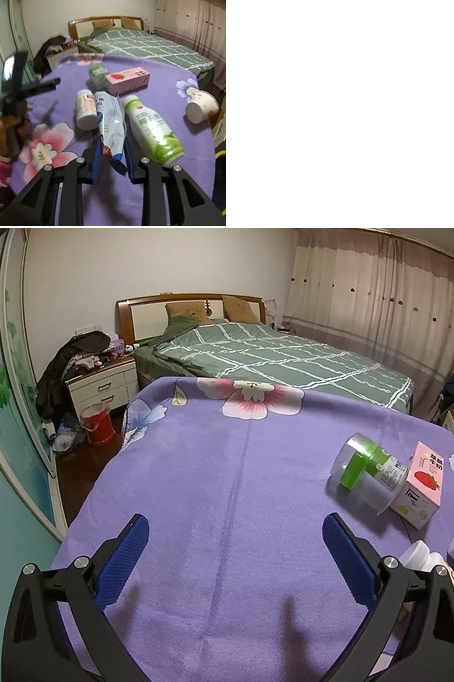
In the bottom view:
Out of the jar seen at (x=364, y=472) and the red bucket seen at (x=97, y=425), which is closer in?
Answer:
jar
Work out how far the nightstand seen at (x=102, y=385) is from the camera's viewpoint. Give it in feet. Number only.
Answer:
4.6
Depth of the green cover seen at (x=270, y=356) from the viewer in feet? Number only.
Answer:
4.2
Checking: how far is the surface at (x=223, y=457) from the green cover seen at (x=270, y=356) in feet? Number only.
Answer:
4.1
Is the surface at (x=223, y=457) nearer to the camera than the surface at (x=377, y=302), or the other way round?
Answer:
surface at (x=223, y=457)
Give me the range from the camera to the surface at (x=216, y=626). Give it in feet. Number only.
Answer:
0.3
